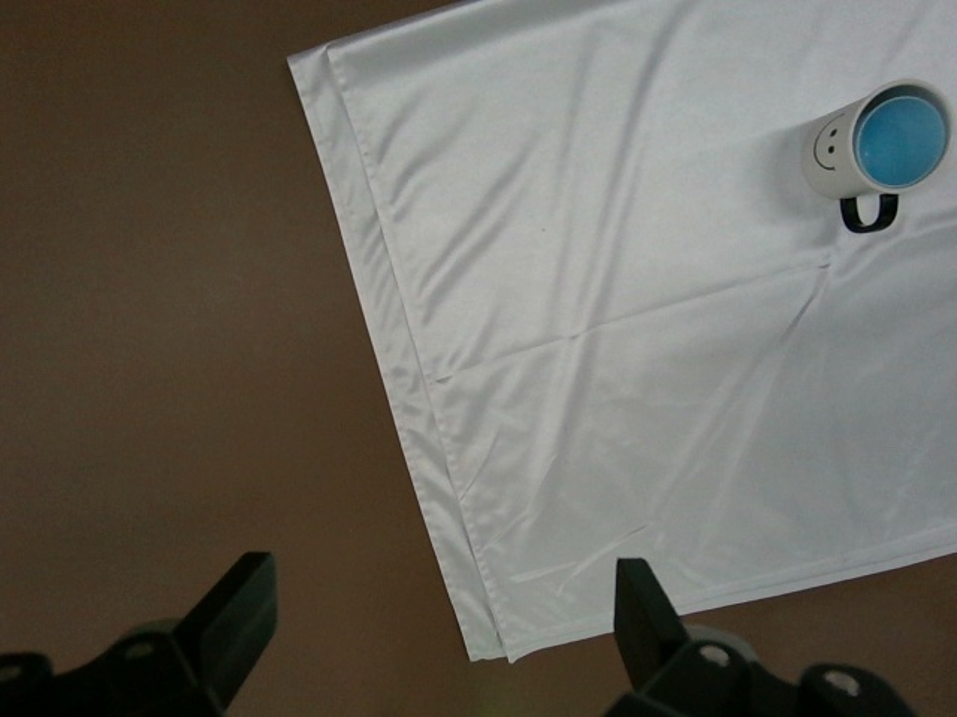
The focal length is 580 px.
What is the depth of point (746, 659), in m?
0.106
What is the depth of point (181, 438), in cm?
63.1
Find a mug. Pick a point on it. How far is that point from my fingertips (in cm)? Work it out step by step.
Where the fingertips would meet: at (446, 583), depth: about 16.4 cm
Mug: at (882, 142), depth: about 51.1 cm
Ahead = object depth - fingertip depth = 51.1 - 16.4 = 34.7 cm
Right of the fingertips: about 36.6 cm
Down from the fingertips: about -26.0 cm
Distance = sqrt(ahead^2 + right^2 + down^2) = sqrt(34.7^2 + 36.6^2 + (-26.0)^2) = 56.7 cm
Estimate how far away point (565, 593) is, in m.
0.667
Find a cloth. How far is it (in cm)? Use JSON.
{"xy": [646, 351], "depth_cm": 62.2}
